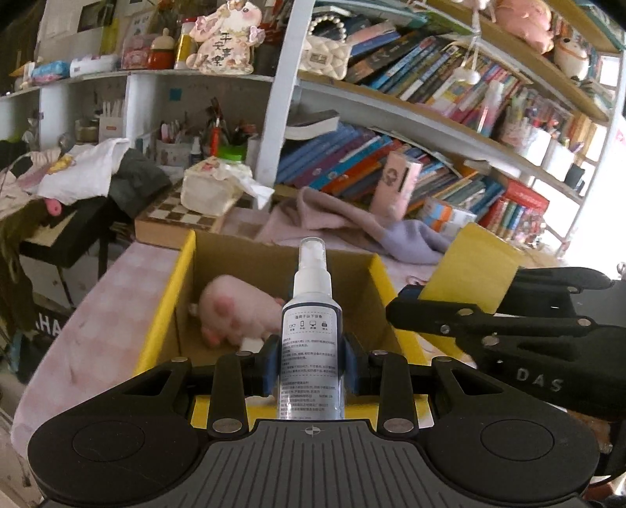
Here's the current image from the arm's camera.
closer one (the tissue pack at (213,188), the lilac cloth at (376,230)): The tissue pack
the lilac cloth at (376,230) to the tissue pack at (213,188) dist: 32.9 cm
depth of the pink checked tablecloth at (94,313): 31.4 cm
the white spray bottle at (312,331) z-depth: 12.8 cm
